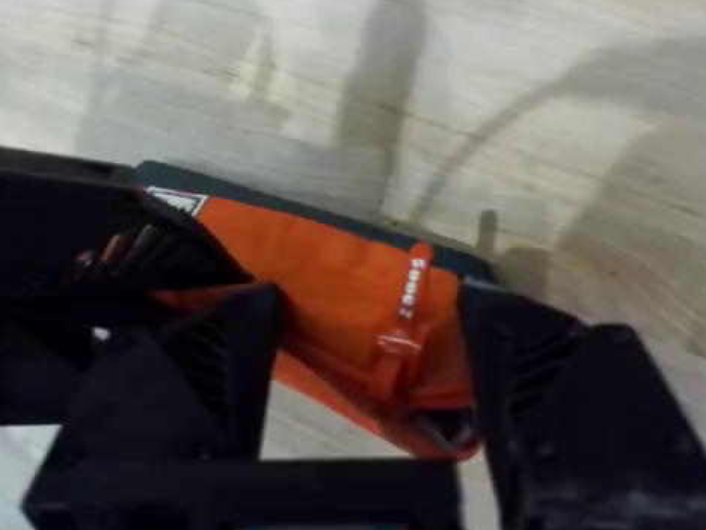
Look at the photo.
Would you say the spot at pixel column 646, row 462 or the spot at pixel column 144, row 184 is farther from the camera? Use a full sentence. In this photo, of the spot at pixel column 646, row 462 and the spot at pixel column 144, row 184, the more distant one is the spot at pixel column 144, row 184.
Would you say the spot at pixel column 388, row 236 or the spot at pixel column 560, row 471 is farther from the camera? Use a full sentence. In this photo, of the spot at pixel column 388, row 236 and the spot at pixel column 560, row 471, the more distant one is the spot at pixel column 388, row 236.
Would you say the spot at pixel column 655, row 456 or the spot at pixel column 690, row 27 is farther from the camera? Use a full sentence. In this photo, of the spot at pixel column 655, row 456 and the spot at pixel column 690, row 27, the more distant one is the spot at pixel column 690, row 27.
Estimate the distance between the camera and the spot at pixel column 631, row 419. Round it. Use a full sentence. The spot at pixel column 631, row 419 lies at roughly 11 cm from the camera.
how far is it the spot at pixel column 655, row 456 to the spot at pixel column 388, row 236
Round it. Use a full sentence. The Euclidean distance from the spot at pixel column 655, row 456 to the spot at pixel column 388, row 236 measures 16 cm.
